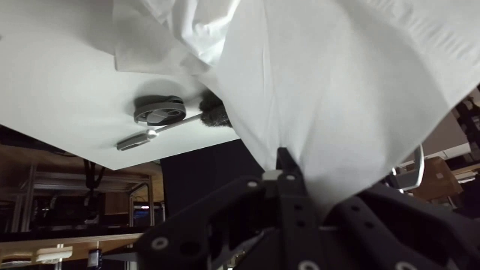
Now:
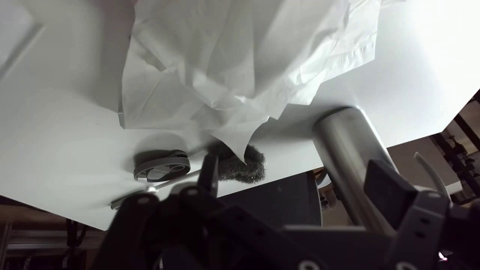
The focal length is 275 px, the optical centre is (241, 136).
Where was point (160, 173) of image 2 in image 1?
[159, 118]
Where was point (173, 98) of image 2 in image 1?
[160, 42]
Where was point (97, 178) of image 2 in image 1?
[102, 120]
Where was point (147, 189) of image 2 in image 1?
[148, 132]
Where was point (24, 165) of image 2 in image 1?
[35, 104]
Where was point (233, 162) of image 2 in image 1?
[223, 109]
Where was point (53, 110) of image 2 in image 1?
[54, 51]
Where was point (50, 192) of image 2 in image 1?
[61, 130]
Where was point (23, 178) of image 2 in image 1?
[35, 116]
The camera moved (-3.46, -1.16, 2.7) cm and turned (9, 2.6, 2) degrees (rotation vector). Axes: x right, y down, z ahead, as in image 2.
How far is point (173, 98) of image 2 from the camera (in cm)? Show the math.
Match in image 1: (160, 42)
Lens distortion: small
Corrected for the turn = (160, 42) rotated by (-9, -2.6, -2) degrees = (147, 90)
Shift in x = 147 − 173 = -26 px
Pixels from centre = 147 − 241 = -94 px
Depth = (focal length × move right − pixels from centre × move ahead) / shift = (275 × (-3.46) − (-94) × 2.7) / (-26) = (-951.5 − (-253.8)) / (-26) = -697.7 / (-26) = 26.8 cm
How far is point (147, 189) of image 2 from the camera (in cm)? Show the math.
Match in image 1: (148, 132)
Lens distortion: small
Corrected for the turn = (148, 132) rotated by (-9, -2.6, -2) degrees = (133, 179)
Shift in x = 133 − 147 = -14 px
Pixels from centre = 133 − 241 = -108 px
Depth = (focal length × move right − pixels from centre × move ahead) / shift = (275 × (-3.46) − (-108) × 2.7) / (-14) = (-951.5 − (-291.6)) / (-14) = -659.9 / (-14) = 47.1 cm
